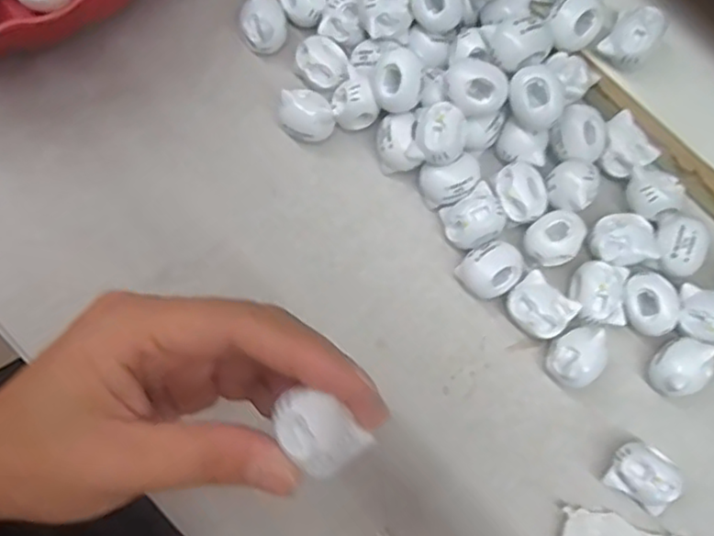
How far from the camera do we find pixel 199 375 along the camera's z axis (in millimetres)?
214

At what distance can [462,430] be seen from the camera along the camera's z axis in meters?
0.274

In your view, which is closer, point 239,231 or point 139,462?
point 139,462

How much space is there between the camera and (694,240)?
26.9 centimetres

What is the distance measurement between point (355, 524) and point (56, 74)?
0.238 meters

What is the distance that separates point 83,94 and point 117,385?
172 millimetres

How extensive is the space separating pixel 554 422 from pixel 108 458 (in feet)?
0.580

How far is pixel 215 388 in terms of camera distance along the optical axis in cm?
22.2

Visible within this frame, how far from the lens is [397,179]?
0.969 feet

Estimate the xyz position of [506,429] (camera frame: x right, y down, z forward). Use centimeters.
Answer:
(6.2, 6.6, 27.5)

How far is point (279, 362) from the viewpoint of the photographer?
17.9 cm

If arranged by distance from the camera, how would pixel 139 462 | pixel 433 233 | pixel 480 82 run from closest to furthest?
pixel 139 462
pixel 480 82
pixel 433 233

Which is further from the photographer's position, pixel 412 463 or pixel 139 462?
pixel 412 463

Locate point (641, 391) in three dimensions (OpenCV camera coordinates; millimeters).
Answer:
(119, 52, 279)

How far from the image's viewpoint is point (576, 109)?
276 millimetres

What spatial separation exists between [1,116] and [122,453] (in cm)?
19.2

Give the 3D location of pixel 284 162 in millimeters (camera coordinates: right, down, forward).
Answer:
(-32, -47, 296)

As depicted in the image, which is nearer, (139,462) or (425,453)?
(139,462)

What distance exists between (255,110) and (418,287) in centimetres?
10.9

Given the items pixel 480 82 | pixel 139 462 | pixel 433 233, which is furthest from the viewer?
pixel 433 233

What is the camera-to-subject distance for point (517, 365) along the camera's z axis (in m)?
0.280

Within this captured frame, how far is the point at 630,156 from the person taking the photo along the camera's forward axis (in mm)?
279

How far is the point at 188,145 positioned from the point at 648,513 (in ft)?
0.811
